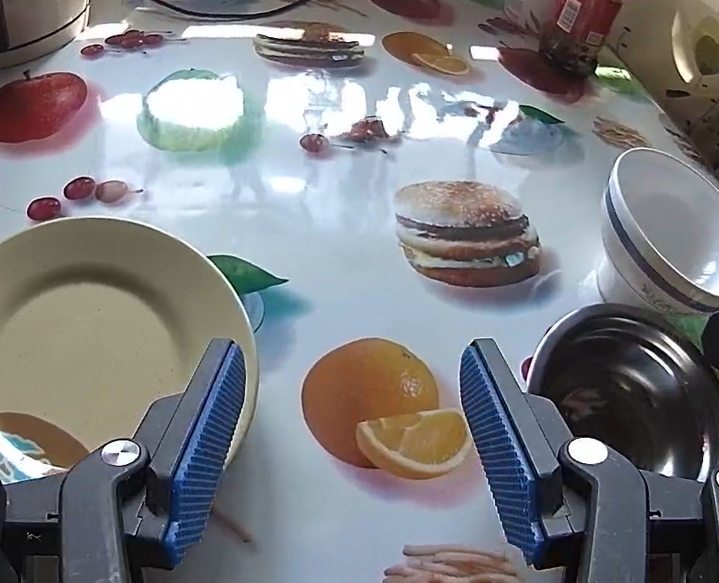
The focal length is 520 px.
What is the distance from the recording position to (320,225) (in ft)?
0.938

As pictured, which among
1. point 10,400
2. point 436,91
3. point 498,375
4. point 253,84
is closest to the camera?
point 498,375

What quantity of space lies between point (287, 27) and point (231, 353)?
0.378 meters

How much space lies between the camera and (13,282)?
0.196 m

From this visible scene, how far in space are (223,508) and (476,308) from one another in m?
0.163

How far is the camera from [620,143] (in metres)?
0.402

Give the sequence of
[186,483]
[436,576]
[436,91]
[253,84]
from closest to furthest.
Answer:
1. [186,483]
2. [436,576]
3. [253,84]
4. [436,91]

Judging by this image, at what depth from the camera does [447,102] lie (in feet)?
1.243

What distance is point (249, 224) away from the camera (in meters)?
0.276

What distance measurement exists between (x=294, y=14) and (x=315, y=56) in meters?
0.078

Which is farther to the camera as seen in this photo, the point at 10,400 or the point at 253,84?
the point at 253,84

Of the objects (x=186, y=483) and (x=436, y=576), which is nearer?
(x=186, y=483)

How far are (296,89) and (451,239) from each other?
16.1cm

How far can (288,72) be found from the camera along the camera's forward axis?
1.184 ft

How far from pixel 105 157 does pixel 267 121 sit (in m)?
0.109

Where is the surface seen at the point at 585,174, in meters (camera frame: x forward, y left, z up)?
(0.364, -0.175, 0.086)

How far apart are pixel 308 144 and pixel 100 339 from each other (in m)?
0.185

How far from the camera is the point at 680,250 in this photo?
278 millimetres

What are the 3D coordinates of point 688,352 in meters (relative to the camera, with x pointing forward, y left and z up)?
(0.234, -0.173, -0.038)

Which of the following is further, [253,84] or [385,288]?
[253,84]

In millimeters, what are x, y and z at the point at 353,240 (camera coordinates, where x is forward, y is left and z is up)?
(284, 3, 28)

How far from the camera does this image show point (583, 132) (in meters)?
0.399

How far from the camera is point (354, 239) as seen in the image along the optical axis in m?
0.284
